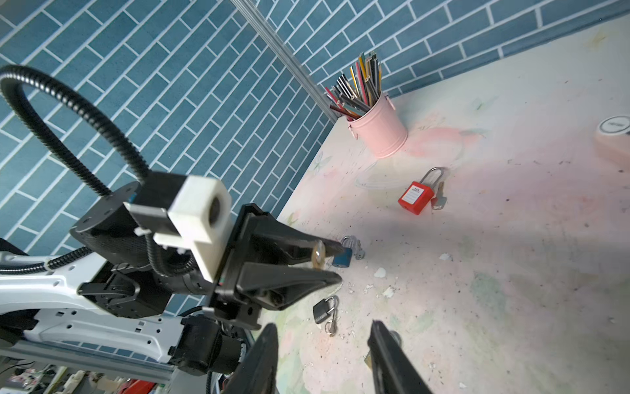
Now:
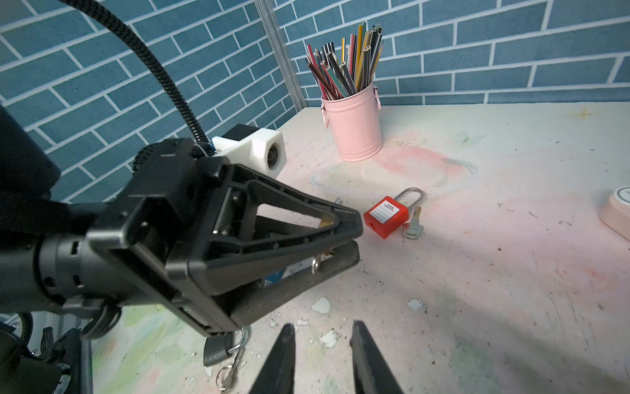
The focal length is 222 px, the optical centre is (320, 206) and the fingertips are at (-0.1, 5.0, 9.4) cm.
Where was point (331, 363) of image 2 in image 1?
[392, 306]
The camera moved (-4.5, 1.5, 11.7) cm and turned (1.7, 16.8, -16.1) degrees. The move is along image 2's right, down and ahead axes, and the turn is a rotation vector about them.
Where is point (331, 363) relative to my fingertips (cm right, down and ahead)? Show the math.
Match in image 1: (392, 306)
Lens distortion: small
Without the rotation = (392, 306) rotated by (-1.7, -16.8, 16.1) degrees = (295, 318)
Parallax in y = 318 - 363 = -45 px
Pixels from centre = 318 - 206 = 112 px
Depth = (focal length × move down - pixels from centre × move ahead) / parallax = (222 × 1.5 - 112 × 11.7) / (-45) = (333 - 1310.4) / (-45) = -977.4 / (-45) = 21.7 cm
Right of the camera ≈ 1.0 cm
Down from the camera ≈ 14.4 cm
From the fingertips = (right, down, depth) - fingertips = (1.0, 14.4, 21.7) - (-0.1, 5.0, 9.4) = (1.1, 9.4, 12.3) cm
Between the fingers? no
